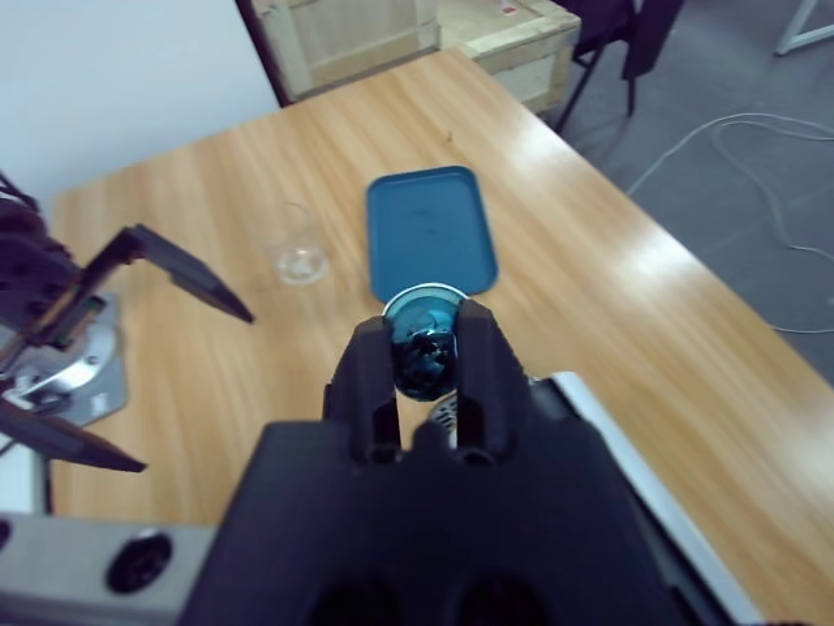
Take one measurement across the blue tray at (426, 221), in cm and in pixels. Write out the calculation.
Actual size ≈ 16.7 cm
Edges: (370, 238), (488, 227)
Size in the image = √((488 − 370)² + (238 − 227)²) = 119 px
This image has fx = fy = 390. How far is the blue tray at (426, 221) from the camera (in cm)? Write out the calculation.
Depth = focal length × actual size / size in the image = 390 × 16.7 / 119 = 54.7 cm
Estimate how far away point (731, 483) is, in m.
0.372
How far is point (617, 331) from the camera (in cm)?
46.0
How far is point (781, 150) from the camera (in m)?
1.678
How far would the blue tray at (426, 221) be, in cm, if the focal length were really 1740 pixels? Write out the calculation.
Depth = focal length × actual size / size in the image = 1740 × 16.7 / 119 = 244.2 cm
